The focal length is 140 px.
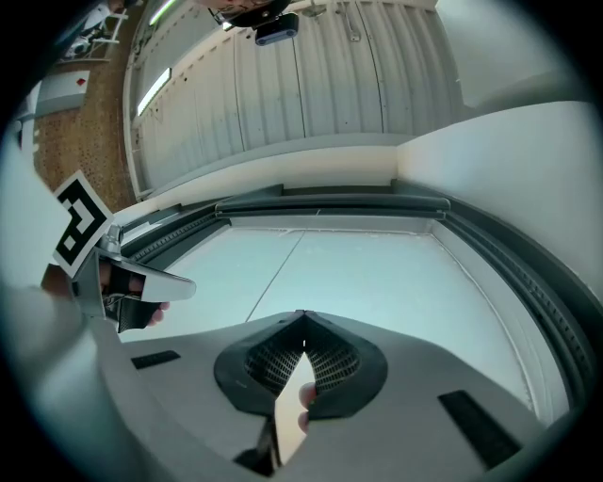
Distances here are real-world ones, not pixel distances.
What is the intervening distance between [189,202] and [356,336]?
2.260 m

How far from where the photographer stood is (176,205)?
1.575 meters

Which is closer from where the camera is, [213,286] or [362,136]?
[213,286]

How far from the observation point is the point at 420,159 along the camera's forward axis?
0.509 meters

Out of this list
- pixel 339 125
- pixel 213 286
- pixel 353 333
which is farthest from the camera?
pixel 339 125

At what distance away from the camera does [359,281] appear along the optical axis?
0.243m

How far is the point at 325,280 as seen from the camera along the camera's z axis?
0.842 ft

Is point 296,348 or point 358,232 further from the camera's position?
point 358,232

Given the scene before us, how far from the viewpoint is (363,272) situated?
26.2 cm

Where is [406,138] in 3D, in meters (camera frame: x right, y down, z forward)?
(0.767, -0.780, 0.787)

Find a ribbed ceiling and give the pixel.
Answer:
(311, 84)

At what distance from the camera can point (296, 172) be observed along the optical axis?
1077 mm

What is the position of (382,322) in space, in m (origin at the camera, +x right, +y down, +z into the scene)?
(0.107, 0.109, 0.163)

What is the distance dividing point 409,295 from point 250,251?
14.77 inches

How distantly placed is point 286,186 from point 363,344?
122.4cm

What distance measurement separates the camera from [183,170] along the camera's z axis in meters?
1.674

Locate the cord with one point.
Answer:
(280, 268)

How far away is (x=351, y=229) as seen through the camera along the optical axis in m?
0.437

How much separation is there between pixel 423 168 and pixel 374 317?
72.1 centimetres
